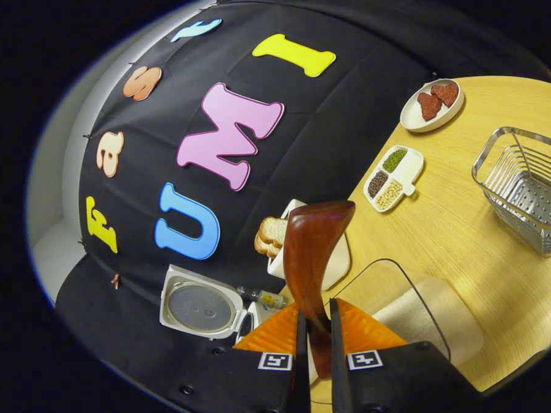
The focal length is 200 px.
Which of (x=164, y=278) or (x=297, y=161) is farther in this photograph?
(x=164, y=278)

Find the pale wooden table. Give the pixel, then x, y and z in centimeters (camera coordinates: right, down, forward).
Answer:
(475,234), at (23.3, 3.6, 13.9)

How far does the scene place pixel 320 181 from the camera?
0.666 m

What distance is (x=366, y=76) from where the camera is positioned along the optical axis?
0.492 meters

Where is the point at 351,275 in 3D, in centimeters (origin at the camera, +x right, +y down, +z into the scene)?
(16.0, 17.1, 38.3)

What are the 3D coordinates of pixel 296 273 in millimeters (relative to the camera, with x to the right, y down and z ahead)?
(9, 36, 90)

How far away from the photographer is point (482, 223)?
0.132 metres

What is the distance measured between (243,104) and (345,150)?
1.311 ft

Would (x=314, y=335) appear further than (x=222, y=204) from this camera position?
No

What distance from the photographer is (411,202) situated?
0.295 metres

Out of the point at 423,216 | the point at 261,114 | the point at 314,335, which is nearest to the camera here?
the point at 314,335

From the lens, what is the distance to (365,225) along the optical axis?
42.3cm

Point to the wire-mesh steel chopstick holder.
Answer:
[530, 188]

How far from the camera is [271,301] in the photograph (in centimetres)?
65.5

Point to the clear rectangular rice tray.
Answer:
(414, 307)

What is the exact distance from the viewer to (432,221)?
22.5 centimetres

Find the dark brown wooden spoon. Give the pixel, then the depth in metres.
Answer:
[311, 258], 0.087 metres

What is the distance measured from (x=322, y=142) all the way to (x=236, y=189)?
357mm

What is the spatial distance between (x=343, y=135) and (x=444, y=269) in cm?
56.0

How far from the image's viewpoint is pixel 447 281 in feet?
0.502

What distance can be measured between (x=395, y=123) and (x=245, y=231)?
2.417 feet
